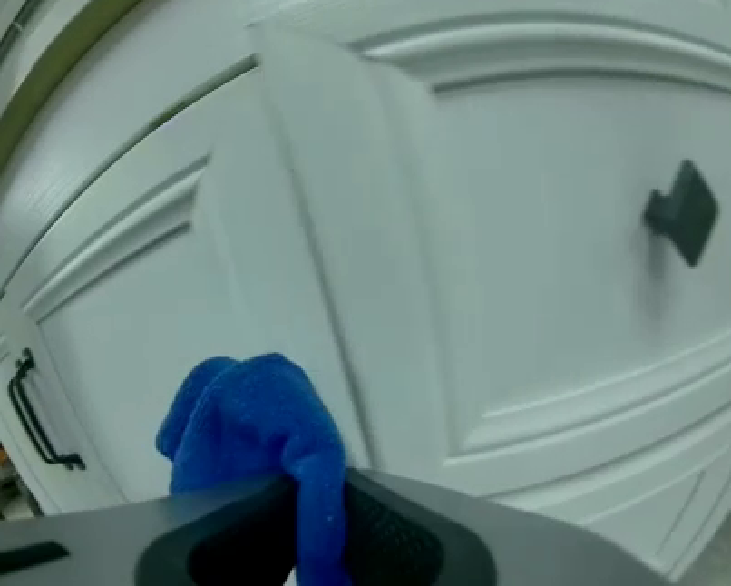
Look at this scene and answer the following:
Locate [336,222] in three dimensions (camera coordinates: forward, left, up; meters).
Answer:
(0.101, 0.010, 0.026)

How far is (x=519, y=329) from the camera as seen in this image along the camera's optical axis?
0.337ft

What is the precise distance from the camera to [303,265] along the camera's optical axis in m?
0.11

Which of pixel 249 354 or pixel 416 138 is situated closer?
pixel 416 138

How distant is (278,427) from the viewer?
0.09 m

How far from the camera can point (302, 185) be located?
100 millimetres

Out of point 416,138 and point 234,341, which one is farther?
point 234,341

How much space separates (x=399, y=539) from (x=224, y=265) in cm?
11.9

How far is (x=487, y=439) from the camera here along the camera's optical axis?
0.370 feet

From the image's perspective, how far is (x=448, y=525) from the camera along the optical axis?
0.05 m

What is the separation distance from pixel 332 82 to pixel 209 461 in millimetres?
146

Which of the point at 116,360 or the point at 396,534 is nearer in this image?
the point at 396,534

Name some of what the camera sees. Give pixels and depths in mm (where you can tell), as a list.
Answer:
- blue cloth (262,441): 86 mm
- paired black handles (31,421)
- single black knob (684,213)

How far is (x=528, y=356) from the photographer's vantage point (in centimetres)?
10.5

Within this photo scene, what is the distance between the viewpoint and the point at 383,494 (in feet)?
0.23

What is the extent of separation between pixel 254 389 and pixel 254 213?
0.229ft

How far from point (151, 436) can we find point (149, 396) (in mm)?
36

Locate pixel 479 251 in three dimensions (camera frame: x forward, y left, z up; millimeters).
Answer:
(99, -42, 16)
